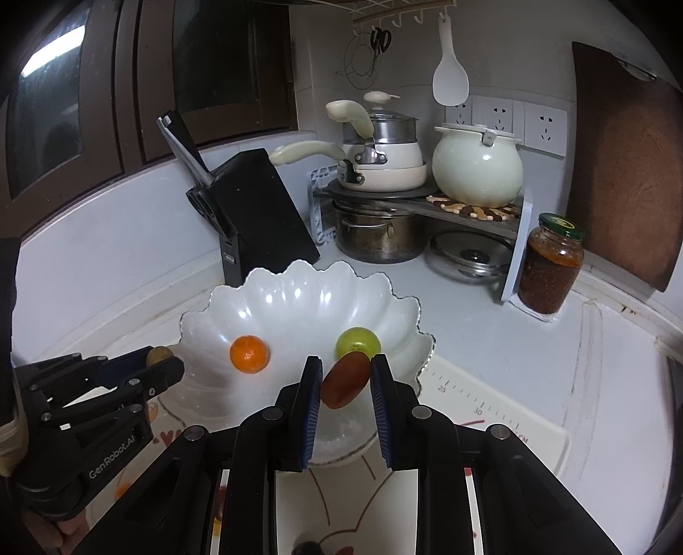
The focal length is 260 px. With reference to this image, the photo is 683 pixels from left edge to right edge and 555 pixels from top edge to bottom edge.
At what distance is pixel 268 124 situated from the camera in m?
0.484

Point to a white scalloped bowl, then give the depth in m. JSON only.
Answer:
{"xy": [298, 294], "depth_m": 0.361}

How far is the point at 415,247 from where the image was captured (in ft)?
1.603

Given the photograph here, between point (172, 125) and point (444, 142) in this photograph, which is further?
point (444, 142)

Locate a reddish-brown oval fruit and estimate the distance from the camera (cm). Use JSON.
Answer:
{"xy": [345, 379], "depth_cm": 11.3}

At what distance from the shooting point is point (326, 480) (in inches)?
7.60

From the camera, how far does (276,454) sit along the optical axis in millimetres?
61

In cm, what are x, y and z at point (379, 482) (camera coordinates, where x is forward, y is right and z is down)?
(18.8, 3.0, 16.6)

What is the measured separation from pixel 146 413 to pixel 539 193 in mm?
603

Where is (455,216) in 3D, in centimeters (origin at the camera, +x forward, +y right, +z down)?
(34.5, 15.8, -11.2)

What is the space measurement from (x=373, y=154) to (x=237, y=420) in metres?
0.430

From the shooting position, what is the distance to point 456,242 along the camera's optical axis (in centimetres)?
45.1

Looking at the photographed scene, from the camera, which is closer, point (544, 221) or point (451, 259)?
point (544, 221)

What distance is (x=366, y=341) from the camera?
0.265 metres

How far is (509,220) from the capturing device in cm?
32.6

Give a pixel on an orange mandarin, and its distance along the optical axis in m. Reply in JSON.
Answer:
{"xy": [250, 354], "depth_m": 0.274}

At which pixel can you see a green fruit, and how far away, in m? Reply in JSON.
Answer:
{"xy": [357, 340], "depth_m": 0.265}

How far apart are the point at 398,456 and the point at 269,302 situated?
12.58 inches

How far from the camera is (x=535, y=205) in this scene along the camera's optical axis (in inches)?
15.48

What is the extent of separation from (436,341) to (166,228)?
1.540 feet
